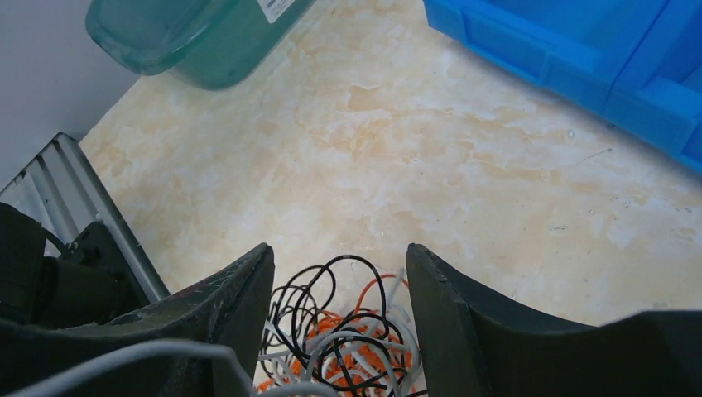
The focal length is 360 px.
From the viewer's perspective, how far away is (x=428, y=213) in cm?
25.7

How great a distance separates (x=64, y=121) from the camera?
1.613 ft

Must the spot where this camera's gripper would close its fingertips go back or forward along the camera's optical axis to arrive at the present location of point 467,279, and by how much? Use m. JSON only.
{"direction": "back", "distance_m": 0.047}

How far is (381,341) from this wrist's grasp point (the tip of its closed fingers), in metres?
0.10

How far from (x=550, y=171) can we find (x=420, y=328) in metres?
0.17

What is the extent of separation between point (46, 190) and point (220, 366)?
51.3 cm

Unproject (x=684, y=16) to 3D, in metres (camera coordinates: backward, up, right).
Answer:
(-0.158, 0.082, 0.148)

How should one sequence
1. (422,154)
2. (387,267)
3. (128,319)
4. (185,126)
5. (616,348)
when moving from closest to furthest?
(616,348), (128,319), (387,267), (422,154), (185,126)

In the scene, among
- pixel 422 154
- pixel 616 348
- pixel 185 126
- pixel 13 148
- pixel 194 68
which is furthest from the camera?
pixel 13 148

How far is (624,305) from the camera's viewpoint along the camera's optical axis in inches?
7.64

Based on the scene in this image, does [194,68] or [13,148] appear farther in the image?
[13,148]

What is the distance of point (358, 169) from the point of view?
0.964 ft

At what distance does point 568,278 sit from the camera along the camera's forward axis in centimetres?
20.9

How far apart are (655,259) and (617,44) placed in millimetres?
119

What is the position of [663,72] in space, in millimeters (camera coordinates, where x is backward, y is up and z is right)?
(-185, 67, 163)

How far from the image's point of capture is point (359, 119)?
31.4 centimetres

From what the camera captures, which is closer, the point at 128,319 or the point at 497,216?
the point at 128,319

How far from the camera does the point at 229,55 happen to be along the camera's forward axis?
35.9 centimetres

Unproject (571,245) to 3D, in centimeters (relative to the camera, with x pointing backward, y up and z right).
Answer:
(-21.5, -2.7, 13.4)

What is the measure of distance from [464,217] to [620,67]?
0.12 m

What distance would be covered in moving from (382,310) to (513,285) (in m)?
0.08

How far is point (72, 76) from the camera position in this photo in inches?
18.54

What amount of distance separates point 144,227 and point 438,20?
33.5cm

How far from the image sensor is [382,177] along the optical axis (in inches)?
11.11

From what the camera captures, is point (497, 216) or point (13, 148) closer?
point (497, 216)

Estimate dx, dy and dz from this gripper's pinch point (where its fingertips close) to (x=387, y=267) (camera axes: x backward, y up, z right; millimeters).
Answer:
(-103, -26, 29)

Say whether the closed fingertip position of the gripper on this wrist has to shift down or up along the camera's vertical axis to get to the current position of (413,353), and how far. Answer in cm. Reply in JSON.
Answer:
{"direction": "down", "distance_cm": 7.4}
